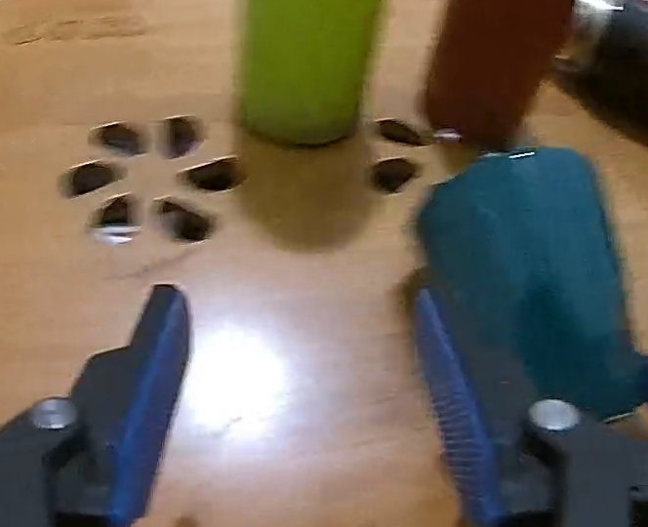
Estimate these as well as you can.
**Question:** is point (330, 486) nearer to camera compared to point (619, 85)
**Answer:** yes

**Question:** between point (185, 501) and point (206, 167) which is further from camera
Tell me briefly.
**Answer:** Looks like point (206, 167).

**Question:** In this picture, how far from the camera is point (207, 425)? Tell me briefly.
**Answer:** It's about 19.4 cm away.

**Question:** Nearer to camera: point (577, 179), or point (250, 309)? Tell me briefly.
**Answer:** The nearer one is point (577, 179).

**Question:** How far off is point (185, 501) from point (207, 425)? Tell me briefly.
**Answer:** Best guess: 2.8 cm.

